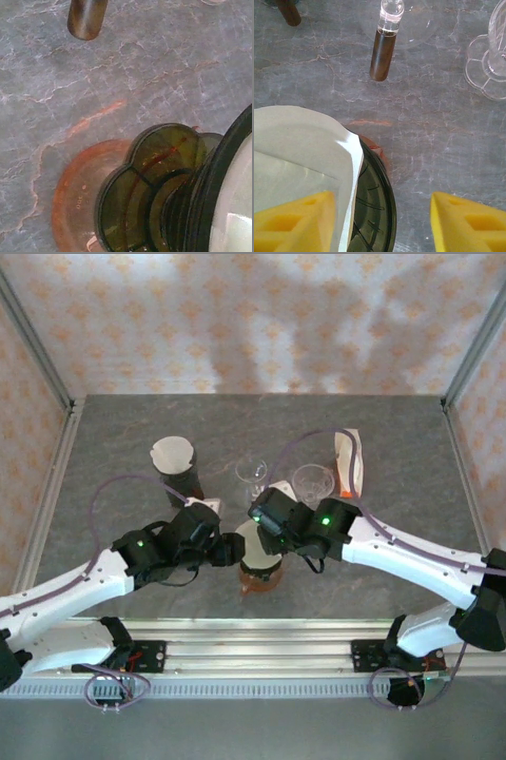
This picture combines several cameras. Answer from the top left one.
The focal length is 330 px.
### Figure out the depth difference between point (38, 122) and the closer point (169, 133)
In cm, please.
6.8 centimetres

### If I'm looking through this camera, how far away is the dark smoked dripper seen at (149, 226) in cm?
15.2 centimetres

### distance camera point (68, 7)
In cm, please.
25.7 centimetres

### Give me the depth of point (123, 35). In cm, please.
27.5 centimetres

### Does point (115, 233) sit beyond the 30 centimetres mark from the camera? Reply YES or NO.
NO

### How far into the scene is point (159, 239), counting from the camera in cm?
15.3 centimetres

